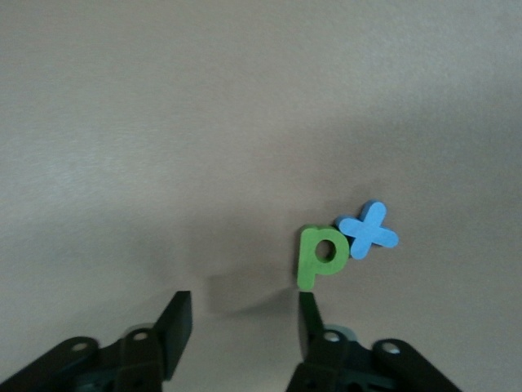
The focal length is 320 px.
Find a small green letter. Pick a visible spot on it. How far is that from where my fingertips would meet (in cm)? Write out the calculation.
Where the fingertips would meet: pixel (243, 319), depth: about 16.4 cm
Small green letter: pixel (312, 265), depth: about 15.7 cm
Forward = object depth - fingertip depth = 15.7 - 16.4 = -0.7 cm
Right of the fingertips: about 3.5 cm
Down from the fingertips: about -3.0 cm
Distance = sqrt(forward^2 + right^2 + down^2) = sqrt((-0.7)^2 + 3.5^2 + (-3.0)^2) = 4.7 cm
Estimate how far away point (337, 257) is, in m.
0.156
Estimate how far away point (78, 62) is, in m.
0.153
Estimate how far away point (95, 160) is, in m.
0.160
